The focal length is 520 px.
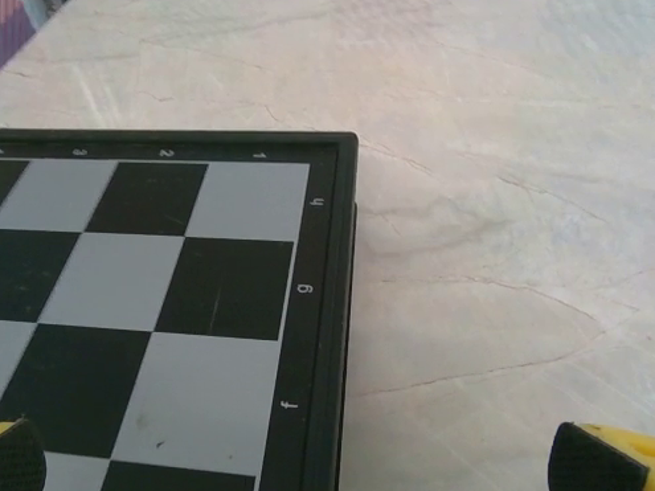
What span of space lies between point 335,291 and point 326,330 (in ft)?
0.050

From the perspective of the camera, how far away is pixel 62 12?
401 mm

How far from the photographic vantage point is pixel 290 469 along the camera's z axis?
134 mm

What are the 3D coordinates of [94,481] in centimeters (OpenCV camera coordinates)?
(-6.1, 6.2, 13.1)

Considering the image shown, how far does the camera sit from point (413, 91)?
31.0 centimetres

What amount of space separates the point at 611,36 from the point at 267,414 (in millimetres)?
332

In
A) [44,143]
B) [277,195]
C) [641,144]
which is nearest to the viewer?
[277,195]

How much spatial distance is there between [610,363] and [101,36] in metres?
0.377

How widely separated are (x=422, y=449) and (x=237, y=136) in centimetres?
14.0

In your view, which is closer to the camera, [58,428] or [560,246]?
[58,428]

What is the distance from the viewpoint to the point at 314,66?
0.332 m

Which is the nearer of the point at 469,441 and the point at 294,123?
the point at 469,441

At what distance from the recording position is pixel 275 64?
1.104 ft

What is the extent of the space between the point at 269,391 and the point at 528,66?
0.268 metres

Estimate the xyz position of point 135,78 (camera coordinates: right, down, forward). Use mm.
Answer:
(-125, -109, 333)

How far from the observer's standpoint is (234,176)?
8.08 inches

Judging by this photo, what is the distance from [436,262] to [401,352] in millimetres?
47

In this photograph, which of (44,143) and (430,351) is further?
(44,143)

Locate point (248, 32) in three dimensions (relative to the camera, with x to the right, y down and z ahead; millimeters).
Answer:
(-56, -150, 366)

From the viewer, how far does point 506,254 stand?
8.97 inches

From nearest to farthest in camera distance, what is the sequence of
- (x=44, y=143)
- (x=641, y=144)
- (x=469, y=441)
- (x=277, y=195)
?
(x=469, y=441) → (x=277, y=195) → (x=44, y=143) → (x=641, y=144)

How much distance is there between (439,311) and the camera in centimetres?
21.0

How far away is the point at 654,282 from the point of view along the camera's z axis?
0.217 metres
